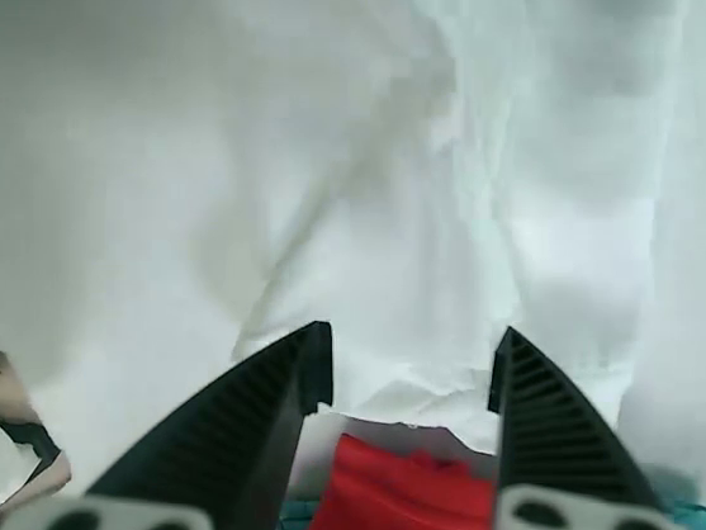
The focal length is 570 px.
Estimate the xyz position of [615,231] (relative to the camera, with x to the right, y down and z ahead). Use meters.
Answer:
(0.080, -0.010, 0.173)

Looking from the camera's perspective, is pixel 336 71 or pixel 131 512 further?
pixel 336 71

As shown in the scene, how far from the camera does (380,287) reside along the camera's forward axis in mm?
187

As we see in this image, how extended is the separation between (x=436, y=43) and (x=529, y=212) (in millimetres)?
57

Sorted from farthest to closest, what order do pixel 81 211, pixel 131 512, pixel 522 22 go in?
1. pixel 81 211
2. pixel 522 22
3. pixel 131 512

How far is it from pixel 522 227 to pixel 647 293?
0.154 feet

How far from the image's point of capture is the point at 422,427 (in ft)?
0.700

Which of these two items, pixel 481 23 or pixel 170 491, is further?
pixel 481 23

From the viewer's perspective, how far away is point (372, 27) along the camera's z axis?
0.500 ft

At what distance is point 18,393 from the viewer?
0.726 ft

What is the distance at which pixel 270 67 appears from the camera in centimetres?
15.9

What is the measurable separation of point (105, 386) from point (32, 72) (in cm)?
11.3

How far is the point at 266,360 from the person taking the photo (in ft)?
0.383

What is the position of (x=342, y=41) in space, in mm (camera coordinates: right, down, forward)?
(-3, -61, 155)

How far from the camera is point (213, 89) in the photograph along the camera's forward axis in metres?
0.163

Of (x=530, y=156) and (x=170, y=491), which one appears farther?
(x=530, y=156)

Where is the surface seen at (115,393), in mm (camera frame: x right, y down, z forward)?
(-89, 48, 218)

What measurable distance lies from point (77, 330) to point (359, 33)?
0.141 m

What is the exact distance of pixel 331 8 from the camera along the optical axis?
151 mm

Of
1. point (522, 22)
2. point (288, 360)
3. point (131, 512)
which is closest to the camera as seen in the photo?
point (131, 512)

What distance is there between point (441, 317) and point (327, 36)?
94 mm

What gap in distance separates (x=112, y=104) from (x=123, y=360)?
0.093 metres

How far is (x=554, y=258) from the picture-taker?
0.179 m
